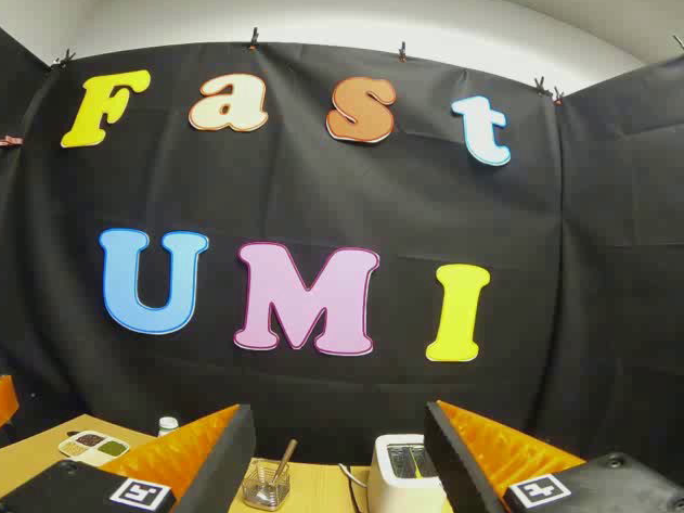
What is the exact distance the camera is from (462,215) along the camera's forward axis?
1.001m

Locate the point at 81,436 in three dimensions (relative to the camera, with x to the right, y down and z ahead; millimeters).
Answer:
(-666, 527, 586)

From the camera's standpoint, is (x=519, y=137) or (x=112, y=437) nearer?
(x=112, y=437)

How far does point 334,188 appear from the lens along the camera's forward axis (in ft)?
3.162

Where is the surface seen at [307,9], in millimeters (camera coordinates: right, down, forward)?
(-142, -1165, 1094)

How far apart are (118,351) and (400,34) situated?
174.7cm

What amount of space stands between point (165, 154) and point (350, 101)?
1.984 ft

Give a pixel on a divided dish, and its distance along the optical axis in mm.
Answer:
(94, 446), 561 mm

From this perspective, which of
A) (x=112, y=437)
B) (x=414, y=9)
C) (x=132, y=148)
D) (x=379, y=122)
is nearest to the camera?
(x=112, y=437)

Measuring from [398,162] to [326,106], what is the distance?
0.306m

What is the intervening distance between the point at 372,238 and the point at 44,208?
0.979 meters

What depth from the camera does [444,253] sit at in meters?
0.979

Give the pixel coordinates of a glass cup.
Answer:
(266, 484)

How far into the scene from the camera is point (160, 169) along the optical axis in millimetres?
866

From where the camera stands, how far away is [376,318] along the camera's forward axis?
3.071ft

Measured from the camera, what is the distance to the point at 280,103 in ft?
3.223

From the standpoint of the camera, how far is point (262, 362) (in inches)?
35.24

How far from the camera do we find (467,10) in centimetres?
139.9
